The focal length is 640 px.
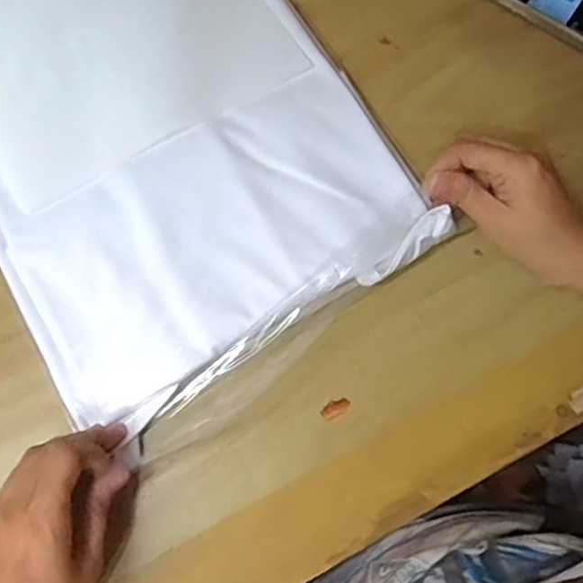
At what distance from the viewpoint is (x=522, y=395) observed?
407 millimetres

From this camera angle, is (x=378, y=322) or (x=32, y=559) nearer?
(x=32, y=559)

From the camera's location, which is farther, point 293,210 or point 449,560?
point 293,210

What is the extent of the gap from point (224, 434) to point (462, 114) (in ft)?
0.896

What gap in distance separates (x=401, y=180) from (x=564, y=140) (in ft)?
0.413

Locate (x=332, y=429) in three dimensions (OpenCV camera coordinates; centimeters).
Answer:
(2.5, 8.3, 39.8)

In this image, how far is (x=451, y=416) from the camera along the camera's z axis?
0.404 metres

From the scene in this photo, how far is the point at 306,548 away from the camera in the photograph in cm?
38.2

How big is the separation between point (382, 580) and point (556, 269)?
0.207 m

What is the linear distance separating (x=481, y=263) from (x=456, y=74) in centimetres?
14.4

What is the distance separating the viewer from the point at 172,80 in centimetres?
43.4

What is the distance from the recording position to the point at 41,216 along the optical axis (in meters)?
0.404

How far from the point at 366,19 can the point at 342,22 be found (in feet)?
0.058

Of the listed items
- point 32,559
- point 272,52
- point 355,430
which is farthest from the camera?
point 272,52

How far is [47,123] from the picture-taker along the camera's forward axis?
0.427m

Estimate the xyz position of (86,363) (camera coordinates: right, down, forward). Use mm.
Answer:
(-123, 43, 392)

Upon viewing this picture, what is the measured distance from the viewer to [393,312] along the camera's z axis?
41.4 centimetres

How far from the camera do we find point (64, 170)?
16.38 inches

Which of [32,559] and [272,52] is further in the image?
[272,52]

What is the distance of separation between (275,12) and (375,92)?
93 millimetres

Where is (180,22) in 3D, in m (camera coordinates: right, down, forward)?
(-0.079, -0.191, 0.445)

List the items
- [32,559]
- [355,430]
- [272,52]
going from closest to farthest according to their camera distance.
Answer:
[32,559] < [355,430] < [272,52]

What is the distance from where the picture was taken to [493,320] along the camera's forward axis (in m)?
0.418
